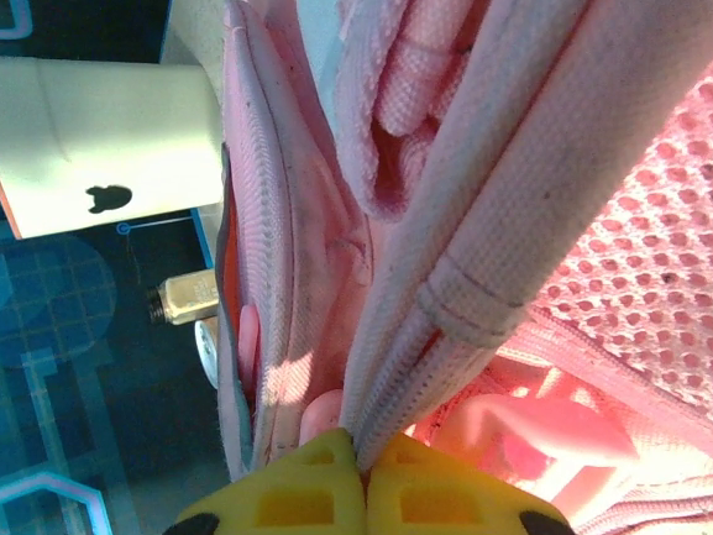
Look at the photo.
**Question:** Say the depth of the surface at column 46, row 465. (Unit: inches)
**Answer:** 22.8 in

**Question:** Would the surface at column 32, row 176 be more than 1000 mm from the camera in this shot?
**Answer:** No

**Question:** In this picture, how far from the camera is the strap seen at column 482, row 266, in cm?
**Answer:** 6.3 cm

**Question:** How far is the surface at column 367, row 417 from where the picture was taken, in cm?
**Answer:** 7.6 cm

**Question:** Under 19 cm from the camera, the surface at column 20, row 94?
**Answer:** No

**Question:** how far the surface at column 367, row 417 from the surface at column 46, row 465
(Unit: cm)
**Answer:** 66.8 cm

